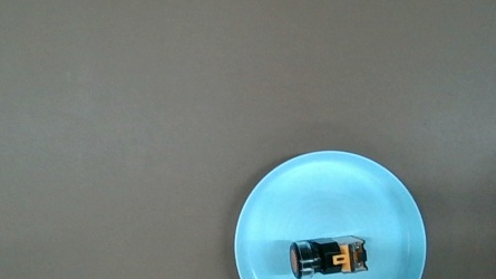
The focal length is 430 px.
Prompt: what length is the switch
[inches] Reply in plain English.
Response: Approximately 2.7 inches.

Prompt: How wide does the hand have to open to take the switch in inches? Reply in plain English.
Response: 1.2 inches

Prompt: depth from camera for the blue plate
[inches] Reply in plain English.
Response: 17.1 inches, roughly.

